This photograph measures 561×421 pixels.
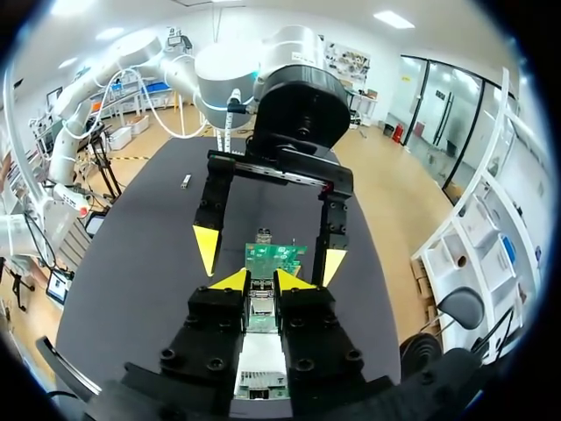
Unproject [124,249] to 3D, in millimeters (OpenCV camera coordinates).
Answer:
(-313, 97, 301)

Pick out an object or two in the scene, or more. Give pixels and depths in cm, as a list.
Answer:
- rack (260, 351): 20.6 cm

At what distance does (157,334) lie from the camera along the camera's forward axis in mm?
202

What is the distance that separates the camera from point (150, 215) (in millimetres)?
379

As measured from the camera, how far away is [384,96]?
3.407 meters

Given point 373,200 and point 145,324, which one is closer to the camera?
point 145,324

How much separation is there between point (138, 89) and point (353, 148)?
182.71 inches

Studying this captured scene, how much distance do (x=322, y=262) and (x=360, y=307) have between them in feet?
0.739

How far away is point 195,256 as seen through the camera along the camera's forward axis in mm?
324

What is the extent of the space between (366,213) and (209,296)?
1749 millimetres

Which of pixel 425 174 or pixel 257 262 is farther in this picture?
pixel 425 174

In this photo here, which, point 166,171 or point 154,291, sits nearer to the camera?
point 154,291

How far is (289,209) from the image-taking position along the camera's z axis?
43.8 cm

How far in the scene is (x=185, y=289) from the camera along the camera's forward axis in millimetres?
272

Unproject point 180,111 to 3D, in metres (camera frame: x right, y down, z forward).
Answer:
(-1.871, -1.962, 3.229)

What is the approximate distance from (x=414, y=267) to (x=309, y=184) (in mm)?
1576

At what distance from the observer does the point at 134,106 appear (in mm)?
3130

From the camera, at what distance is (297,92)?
96 millimetres
